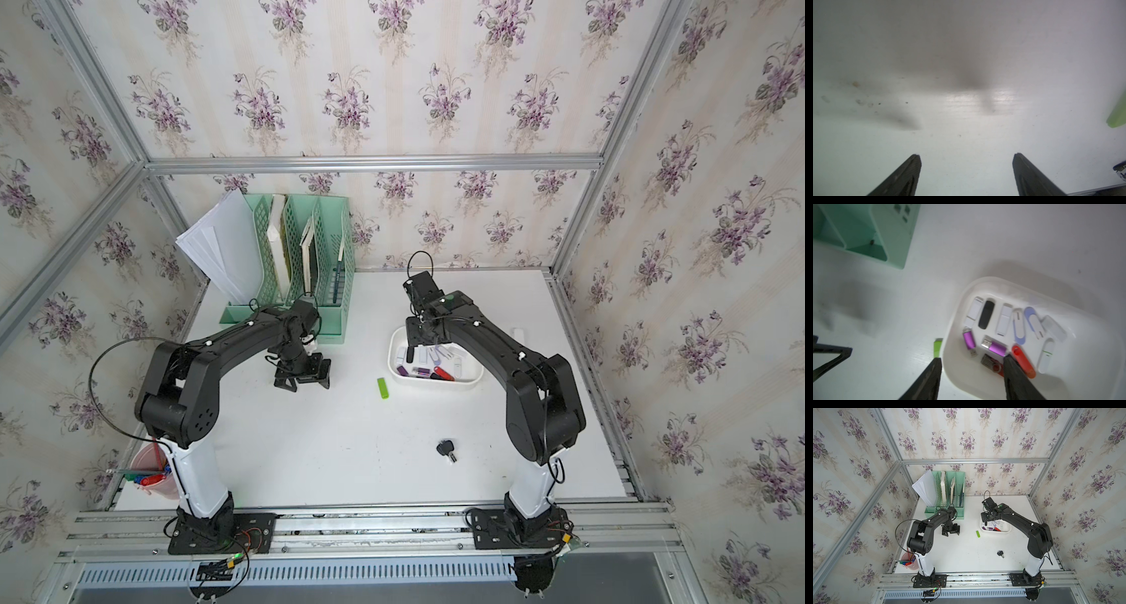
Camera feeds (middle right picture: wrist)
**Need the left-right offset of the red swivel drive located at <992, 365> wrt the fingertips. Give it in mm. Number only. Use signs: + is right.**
44

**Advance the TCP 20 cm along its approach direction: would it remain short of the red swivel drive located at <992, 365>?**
No

